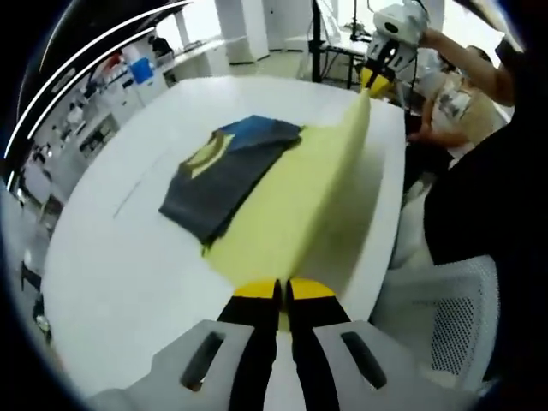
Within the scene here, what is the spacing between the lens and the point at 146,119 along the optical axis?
58.9cm

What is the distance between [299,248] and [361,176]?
242mm

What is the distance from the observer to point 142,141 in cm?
48.4

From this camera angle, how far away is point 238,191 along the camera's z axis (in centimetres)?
31.4

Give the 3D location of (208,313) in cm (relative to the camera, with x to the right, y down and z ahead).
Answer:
(-10.5, 16.3, 21.2)

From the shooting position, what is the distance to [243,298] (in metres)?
0.083

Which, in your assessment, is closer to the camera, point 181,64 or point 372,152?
point 372,152

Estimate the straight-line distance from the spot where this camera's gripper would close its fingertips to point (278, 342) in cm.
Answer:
15.1

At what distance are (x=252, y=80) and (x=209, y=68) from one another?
7.825 ft

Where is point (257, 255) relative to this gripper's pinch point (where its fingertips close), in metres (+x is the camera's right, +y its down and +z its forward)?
(-0.032, 0.027, 0.129)

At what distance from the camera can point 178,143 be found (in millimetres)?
432

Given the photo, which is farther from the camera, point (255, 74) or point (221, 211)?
point (255, 74)

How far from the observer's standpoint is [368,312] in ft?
0.645

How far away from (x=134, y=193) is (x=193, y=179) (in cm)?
19.1

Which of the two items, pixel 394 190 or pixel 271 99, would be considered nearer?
pixel 394 190

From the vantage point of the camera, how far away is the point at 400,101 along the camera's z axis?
43.98 inches

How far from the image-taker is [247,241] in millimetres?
266

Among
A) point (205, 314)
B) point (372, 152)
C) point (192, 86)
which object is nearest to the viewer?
point (205, 314)

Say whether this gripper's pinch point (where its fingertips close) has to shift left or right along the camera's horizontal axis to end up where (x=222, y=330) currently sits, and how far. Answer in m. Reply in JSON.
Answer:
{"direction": "left", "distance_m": 0.020}

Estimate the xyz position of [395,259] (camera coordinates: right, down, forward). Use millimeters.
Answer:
(200, 101, 262)

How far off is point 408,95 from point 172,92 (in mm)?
1696

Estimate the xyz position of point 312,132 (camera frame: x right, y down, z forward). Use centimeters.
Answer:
(7.0, -15.7, 39.0)

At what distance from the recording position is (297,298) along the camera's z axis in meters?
0.084

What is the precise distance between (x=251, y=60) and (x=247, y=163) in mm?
4103

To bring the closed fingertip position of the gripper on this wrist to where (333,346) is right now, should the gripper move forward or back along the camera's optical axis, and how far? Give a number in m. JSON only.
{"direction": "back", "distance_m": 0.078}

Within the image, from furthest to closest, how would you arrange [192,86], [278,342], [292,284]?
[192,86], [278,342], [292,284]

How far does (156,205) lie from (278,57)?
445.8cm
